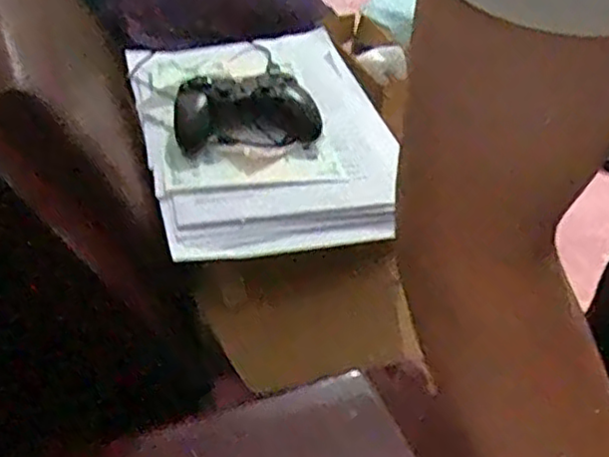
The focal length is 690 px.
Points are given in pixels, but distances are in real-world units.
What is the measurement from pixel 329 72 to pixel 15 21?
462 mm

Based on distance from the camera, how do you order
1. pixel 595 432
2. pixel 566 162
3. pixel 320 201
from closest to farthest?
1. pixel 566 162
2. pixel 595 432
3. pixel 320 201

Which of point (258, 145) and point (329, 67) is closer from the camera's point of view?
point (258, 145)

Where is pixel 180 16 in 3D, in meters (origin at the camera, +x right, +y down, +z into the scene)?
(-0.208, -0.357, 1.159)

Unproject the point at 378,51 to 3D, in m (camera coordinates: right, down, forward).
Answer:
(0.101, -0.244, 0.960)

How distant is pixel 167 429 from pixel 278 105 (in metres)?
0.346

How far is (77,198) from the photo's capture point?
584 mm

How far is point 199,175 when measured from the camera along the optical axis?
26.10 inches

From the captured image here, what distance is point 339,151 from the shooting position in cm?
71.7

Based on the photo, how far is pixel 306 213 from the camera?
651mm

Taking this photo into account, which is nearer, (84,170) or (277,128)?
(84,170)

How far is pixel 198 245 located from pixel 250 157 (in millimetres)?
128

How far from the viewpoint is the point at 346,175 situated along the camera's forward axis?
0.689m

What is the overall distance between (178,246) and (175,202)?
0.171ft

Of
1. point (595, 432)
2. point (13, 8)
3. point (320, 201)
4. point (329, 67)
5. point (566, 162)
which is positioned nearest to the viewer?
point (566, 162)

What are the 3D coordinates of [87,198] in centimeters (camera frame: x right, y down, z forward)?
(-18.8, -2.6, 59.2)

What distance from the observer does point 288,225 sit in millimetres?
636

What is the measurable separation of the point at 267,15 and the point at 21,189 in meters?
0.904

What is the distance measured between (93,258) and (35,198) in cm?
9.7

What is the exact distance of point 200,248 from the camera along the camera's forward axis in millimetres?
601

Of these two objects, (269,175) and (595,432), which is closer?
(595,432)

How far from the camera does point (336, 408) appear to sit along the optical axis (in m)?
0.600

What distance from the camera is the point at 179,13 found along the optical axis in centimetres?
115.6
